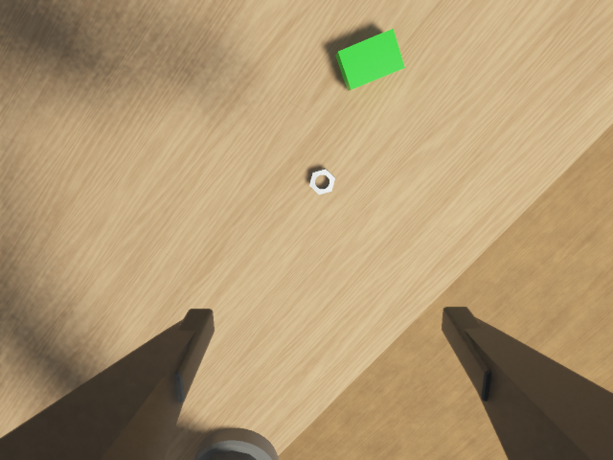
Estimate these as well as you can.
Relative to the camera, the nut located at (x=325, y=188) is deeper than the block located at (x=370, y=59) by 0.048m.
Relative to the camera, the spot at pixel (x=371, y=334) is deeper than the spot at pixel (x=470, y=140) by 0.055m.
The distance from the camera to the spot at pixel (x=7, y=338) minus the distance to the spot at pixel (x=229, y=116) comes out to 0.063m.
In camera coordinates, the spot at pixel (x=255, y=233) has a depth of 0.370m.
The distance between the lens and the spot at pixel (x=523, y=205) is 0.361m.
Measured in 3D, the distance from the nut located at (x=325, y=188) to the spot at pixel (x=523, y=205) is 0.175m.
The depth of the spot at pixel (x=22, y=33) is 0.322m.
